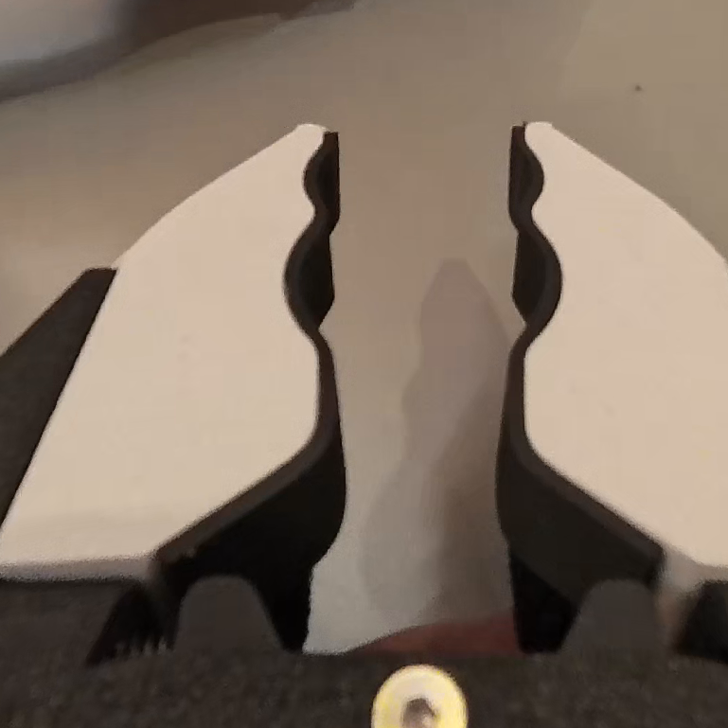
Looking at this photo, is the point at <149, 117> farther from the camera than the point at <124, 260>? yep
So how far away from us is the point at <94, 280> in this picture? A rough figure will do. roughly 9 centimeters
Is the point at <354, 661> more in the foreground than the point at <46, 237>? yep
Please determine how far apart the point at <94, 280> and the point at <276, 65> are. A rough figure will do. roughly 15 centimeters
